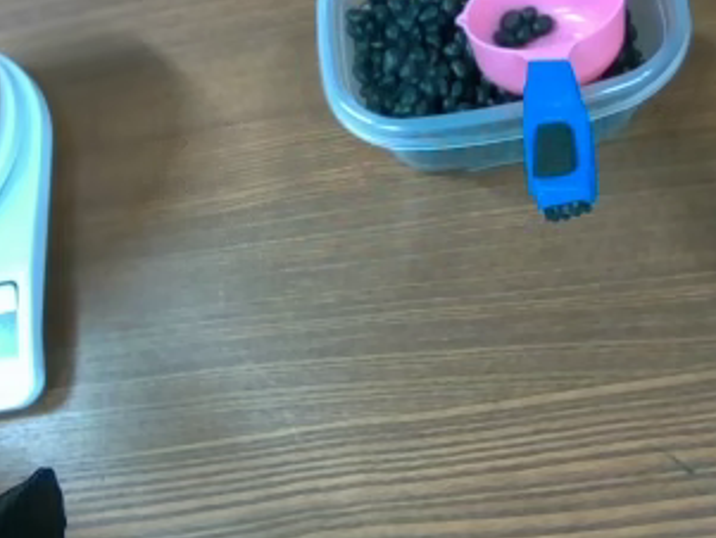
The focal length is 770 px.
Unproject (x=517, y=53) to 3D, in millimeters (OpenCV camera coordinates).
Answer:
(68, -92, 321)

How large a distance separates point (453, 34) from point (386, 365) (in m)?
0.168

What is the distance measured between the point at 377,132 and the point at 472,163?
0.063m

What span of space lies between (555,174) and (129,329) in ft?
0.780

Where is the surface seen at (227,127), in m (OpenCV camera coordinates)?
(-0.071, -0.078, 0.433)

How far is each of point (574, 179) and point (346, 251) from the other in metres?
0.150

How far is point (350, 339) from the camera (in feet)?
1.230

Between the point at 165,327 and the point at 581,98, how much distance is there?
23.4cm

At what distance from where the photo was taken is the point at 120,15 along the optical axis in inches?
18.92

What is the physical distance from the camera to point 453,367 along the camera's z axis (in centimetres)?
35.8

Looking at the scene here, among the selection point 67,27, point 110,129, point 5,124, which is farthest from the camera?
point 67,27

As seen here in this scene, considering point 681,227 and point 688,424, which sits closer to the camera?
point 688,424

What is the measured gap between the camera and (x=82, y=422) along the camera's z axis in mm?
395

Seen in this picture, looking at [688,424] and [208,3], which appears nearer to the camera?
[688,424]

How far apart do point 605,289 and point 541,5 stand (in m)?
0.145

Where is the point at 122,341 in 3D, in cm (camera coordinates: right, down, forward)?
(-11.7, 3.6, 40.5)

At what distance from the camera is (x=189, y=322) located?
399 mm

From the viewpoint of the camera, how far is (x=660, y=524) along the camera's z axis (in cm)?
31.4

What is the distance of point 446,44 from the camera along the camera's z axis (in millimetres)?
382

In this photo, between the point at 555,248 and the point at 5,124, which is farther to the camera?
the point at 5,124

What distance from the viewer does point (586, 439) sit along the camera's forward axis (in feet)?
1.092

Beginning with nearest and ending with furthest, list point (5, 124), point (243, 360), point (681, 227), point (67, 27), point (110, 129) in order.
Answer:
point (681, 227) < point (243, 360) < point (5, 124) < point (110, 129) < point (67, 27)

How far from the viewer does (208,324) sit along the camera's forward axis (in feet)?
1.300
